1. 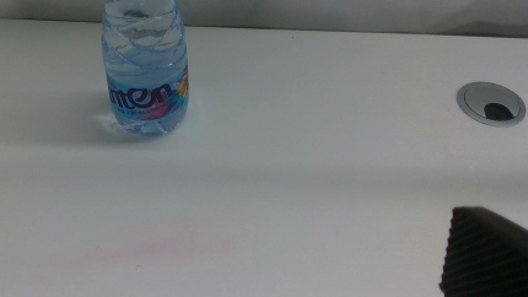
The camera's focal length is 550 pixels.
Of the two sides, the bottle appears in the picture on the left.
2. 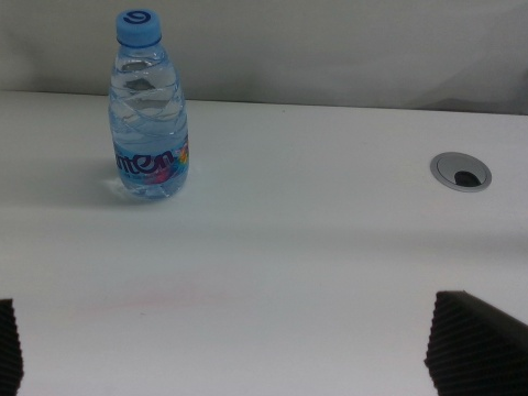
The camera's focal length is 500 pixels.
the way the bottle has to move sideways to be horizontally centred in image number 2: right.
